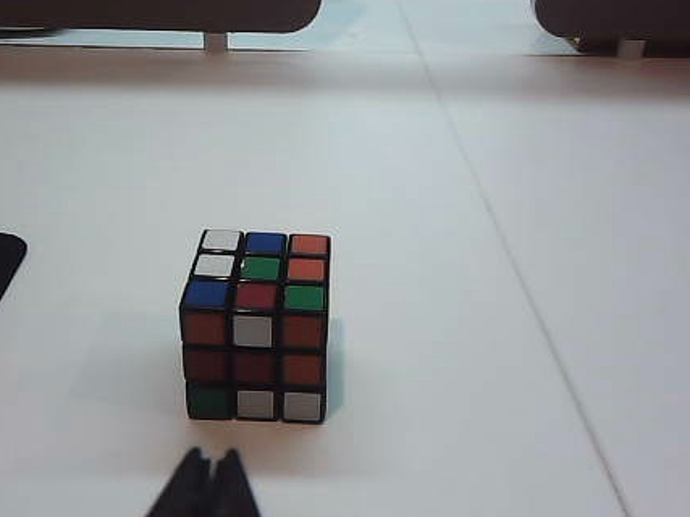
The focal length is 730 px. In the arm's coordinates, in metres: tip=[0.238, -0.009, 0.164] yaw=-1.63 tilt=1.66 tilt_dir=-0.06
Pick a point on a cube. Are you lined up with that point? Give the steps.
Cube: pixel (256, 330)
Where the gripper would land, going straight down: below the image
Error right in the image ≈ -0.003 m
Error up in the image ≈ 0.159 m
Image right, in the arm's axes = (cos(yaw), sin(yaw)) = (cos(-1.63), sin(-1.63)) = (-0.059, -0.998)
Image up, in the arm's axes = (-sin(yaw), cos(yaw)) = (0.998, -0.059)
Move = error right * image right + error up * image up = -0.003 * (-0.059, -0.998) + 0.159 * (0.998, -0.059) = (0.159, -0.006) m
Goal = tip + move = (0.238, -0.009) + (0.159, -0.006) = (0.397, -0.015) m
Length of the move = sqrt(0.159^2 + (-0.006)^2) = 0.159 m
Lined up (within 0.02 m)? 0.159 >= 0.02, so no
